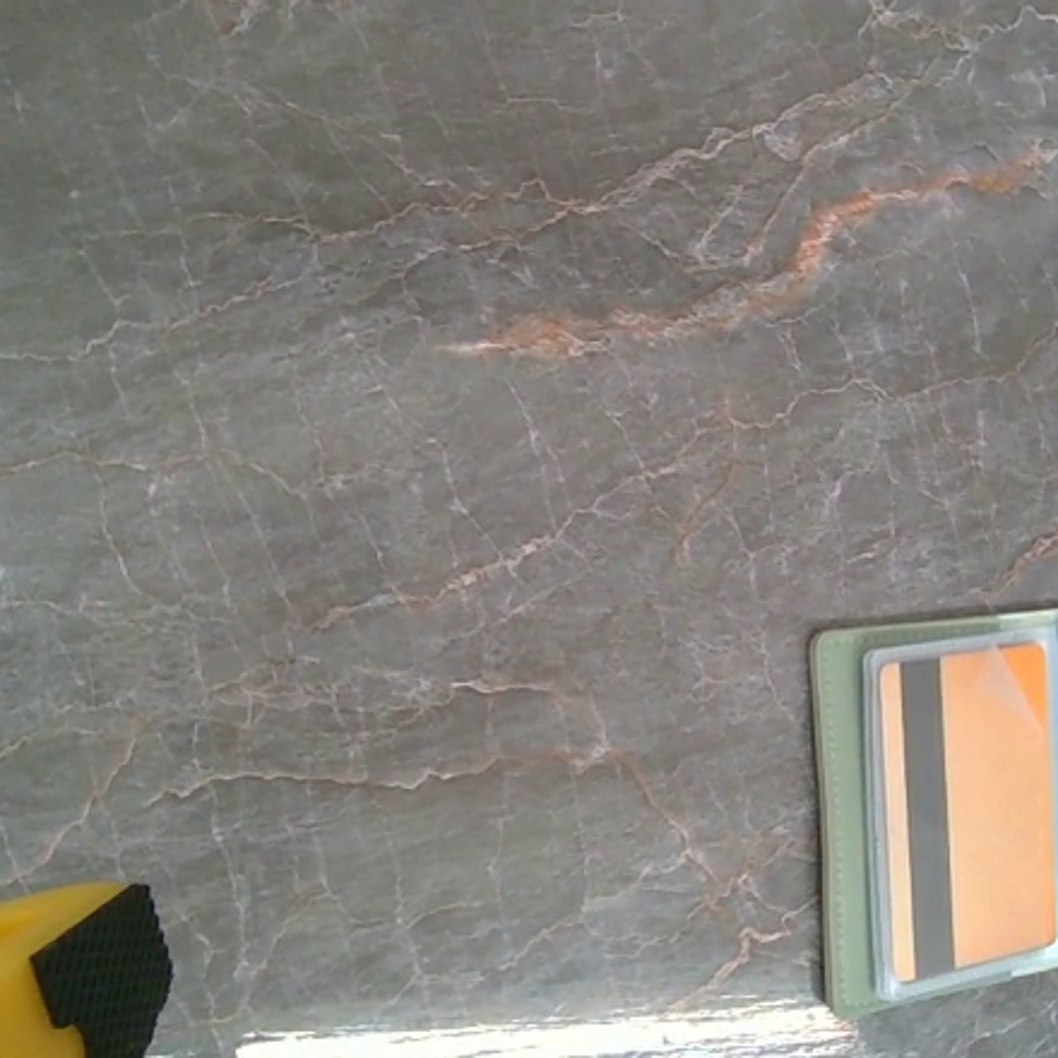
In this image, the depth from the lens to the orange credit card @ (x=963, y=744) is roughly 0.255 m.
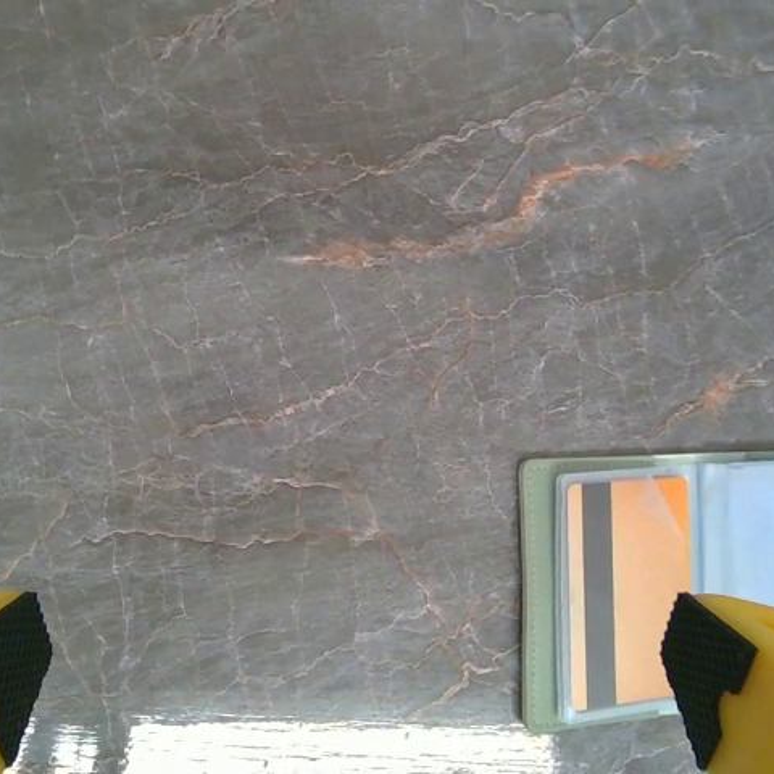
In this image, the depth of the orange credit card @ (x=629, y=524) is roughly 0.245 m.
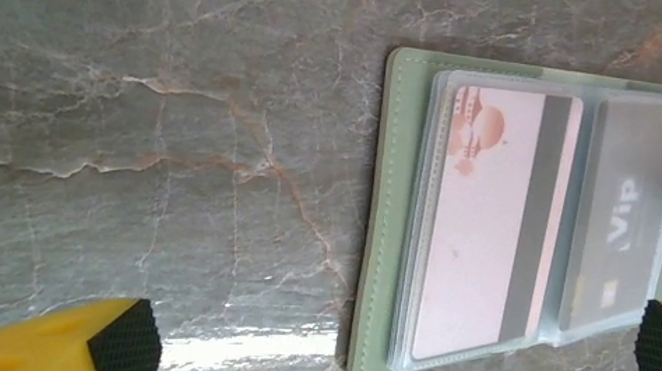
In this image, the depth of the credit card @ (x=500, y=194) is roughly 0.173 m.
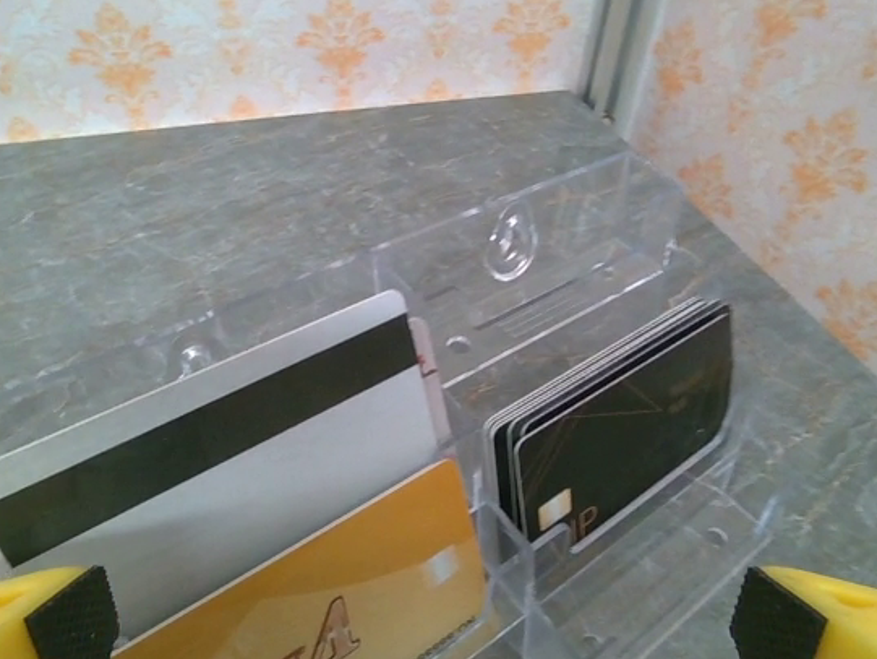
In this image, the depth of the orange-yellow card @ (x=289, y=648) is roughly 0.130 m.
